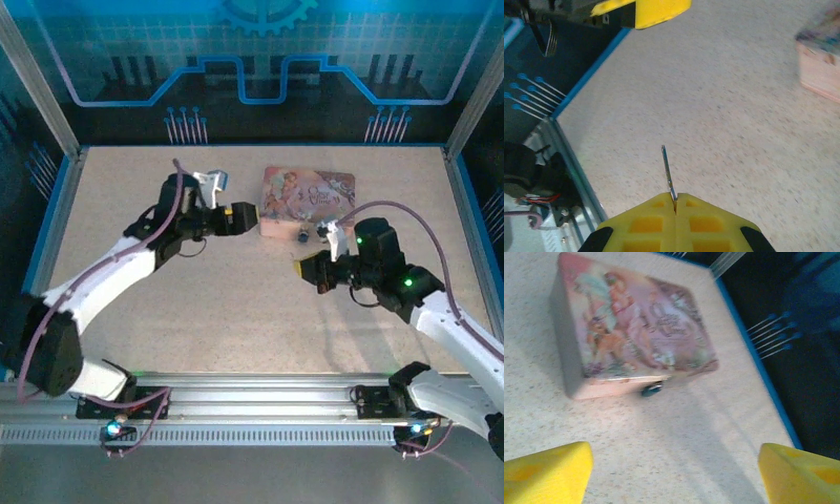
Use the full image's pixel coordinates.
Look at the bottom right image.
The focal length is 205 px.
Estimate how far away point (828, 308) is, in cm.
55.6
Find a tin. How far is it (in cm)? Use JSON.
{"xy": [635, 342], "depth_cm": 27.3}
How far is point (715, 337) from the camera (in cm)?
56.8
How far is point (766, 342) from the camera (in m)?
0.687
